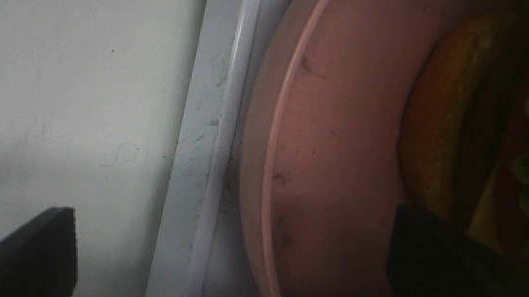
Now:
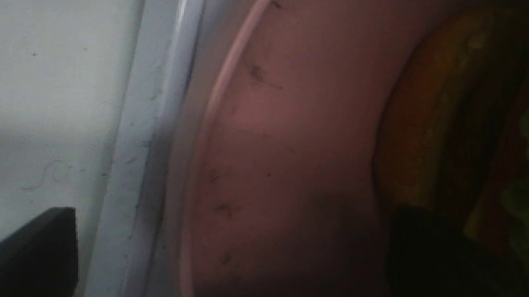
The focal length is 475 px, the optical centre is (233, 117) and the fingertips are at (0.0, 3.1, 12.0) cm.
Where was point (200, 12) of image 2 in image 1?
[257, 13]
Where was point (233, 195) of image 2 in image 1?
[285, 167]
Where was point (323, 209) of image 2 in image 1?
[360, 185]
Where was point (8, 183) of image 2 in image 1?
[89, 160]
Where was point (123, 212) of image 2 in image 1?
[193, 181]
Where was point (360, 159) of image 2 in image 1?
[388, 143]
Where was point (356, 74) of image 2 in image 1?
[388, 67]
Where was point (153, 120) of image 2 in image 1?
[220, 103]
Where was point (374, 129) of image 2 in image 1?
[402, 116]
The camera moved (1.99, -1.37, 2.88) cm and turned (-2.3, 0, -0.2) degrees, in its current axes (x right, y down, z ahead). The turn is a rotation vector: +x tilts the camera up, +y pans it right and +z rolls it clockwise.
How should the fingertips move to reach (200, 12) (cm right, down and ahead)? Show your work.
Match in image 1: (257, 13)
Lens distortion: small
Corrected for the turn = (257, 13) rotated by (2.3, 0, 0.2) degrees = (258, -7)
Shift in x = 258 − 200 = 58 px
Pixels from centre = 258 − 233 = 25 px
Depth = (focal length × move right − pixels from centre × move ahead) / shift = (475 × 1.99 − 25 × 2.88) / 58 = (945.25 − 72) / 58 = 873.25 / 58 = 15.1 cm
Right of the camera = (x − centre x) × depth / focal length = (200 − 233) × 15.1 / 475 = -1.0 cm
Down from the camera = (y − centre y) × depth / focal length = (12 − 117) × 15.1 / 475 = -3.3 cm
From the fingertips = (right, down, depth) − fingertips = (-1.0, -3.3, 15.1) − (0.0, 3.1, 12.0) = (-1.0, -6.4, 3.1) cm
Is that point where the fingertips would close? no
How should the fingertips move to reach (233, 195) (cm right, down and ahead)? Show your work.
Match in image 1: (285, 167)
Lens distortion: small
Corrected for the turn = (285, 167) rotated by (2.3, 0, 0.2) degrees = (285, 148)
Shift in x = 285 − 233 = 52 px
Pixels from centre = 285 − 233 = 52 px
Depth = (focal length × move right − pixels from centre × move ahead) / shift = (475 × 1.99 − 52 × 2.88) / 52 = (945.25 − 149.76) / 52 = 795.49 / 52 = 15.3 cm
Right of the camera = (x − centre x) × depth / focal length = (233 − 233) × 15.3 / 475 = 0.0 cm
Down from the camera = (y − centre y) × depth / focal length = (195 − 117) × 15.3 / 475 = 2.5 cm
From the fingertips = (right, down, depth) − fingertips = (0.0, 2.5, 15.3) − (0.0, 3.1, 12.0) = (0.0, -0.6, 3.3) cm
Is that point where the fingertips would close? no
